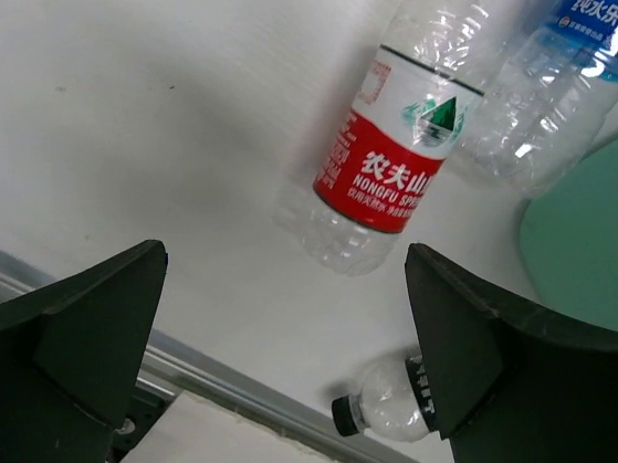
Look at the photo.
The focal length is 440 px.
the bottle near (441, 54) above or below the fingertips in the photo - above
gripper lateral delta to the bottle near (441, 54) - right: 7.5 cm
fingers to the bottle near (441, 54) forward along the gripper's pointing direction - 11.1 cm
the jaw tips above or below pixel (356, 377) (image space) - above
